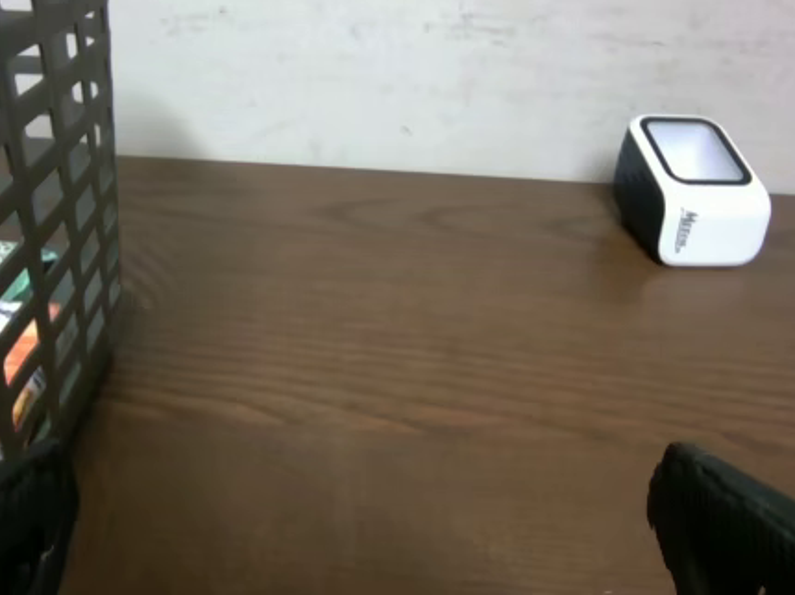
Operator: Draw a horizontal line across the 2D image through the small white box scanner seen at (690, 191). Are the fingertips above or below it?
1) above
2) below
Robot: 2
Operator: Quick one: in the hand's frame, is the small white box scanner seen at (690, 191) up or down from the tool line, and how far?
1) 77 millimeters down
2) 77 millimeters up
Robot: 1
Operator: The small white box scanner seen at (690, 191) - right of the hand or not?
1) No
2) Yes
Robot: 2
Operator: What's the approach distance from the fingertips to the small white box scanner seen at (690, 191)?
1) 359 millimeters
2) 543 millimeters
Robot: 1
